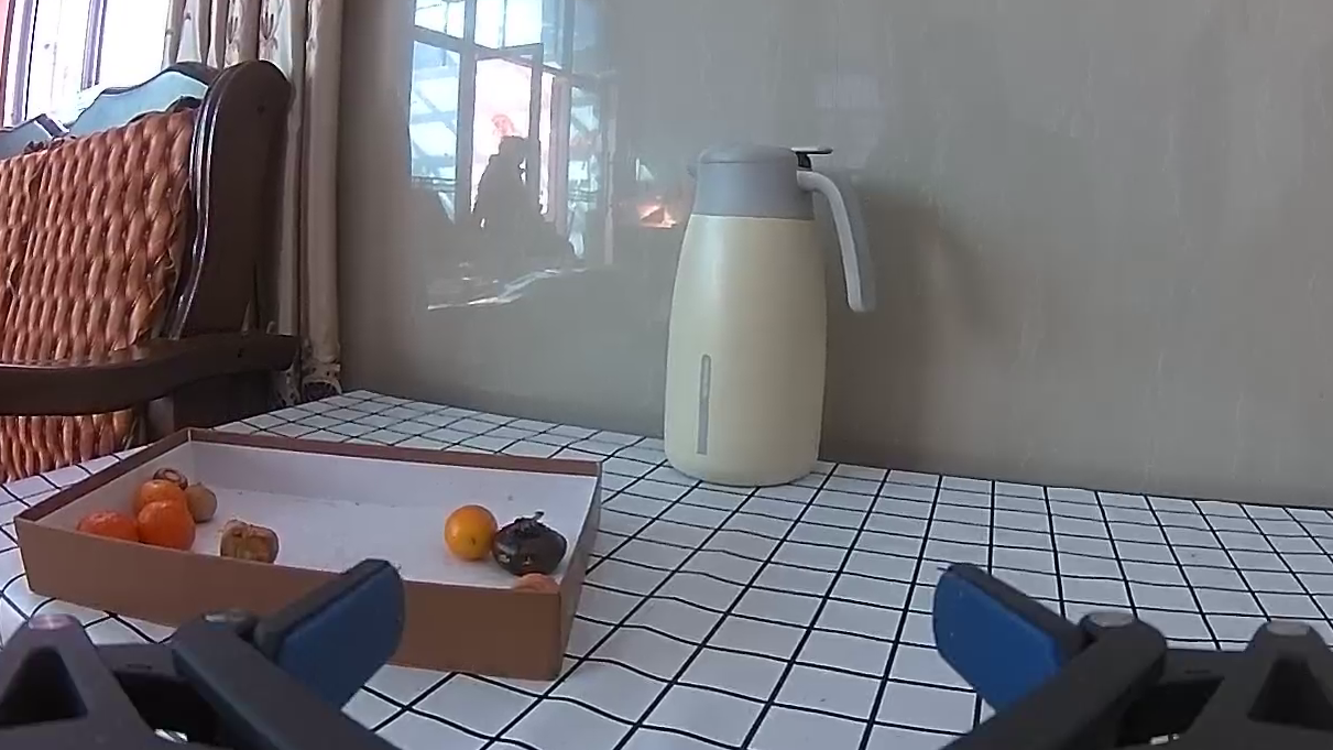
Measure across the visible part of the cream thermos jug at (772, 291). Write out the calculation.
True size ≈ 27.1 cm
Edges: (751, 485), (789, 149)
Apparent size = √((789 − 751)² + (485 − 149)²) = 338 px
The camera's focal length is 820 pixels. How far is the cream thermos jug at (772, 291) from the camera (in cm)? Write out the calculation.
Depth = focal length × true size / apparent size = 820 × 27.1 / 338 = 65.7 cm
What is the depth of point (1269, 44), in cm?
56.2
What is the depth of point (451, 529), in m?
0.487
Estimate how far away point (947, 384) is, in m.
0.727
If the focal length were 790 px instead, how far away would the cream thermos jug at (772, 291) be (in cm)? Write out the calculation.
Depth = focal length × true size / apparent size = 790 × 27.1 / 338 = 63.3 cm
